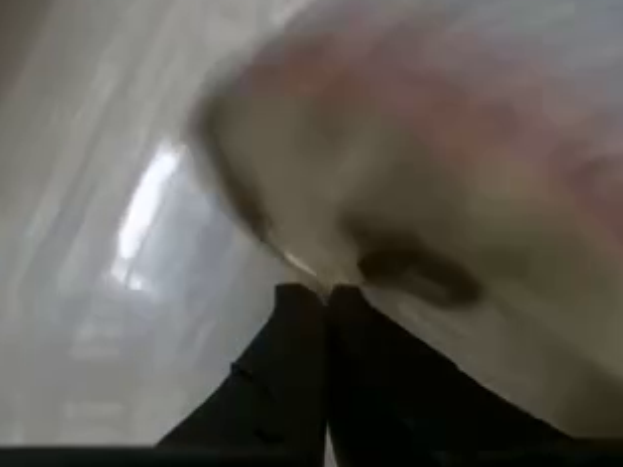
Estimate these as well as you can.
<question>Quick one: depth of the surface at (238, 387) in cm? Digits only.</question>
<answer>7.0</answer>
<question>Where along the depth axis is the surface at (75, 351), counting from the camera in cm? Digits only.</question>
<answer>13.2</answer>
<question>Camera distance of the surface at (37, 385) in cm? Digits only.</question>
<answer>13.1</answer>
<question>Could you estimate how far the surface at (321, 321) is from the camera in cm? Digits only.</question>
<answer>9.1</answer>
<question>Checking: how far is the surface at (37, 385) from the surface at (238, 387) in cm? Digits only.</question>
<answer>7.9</answer>
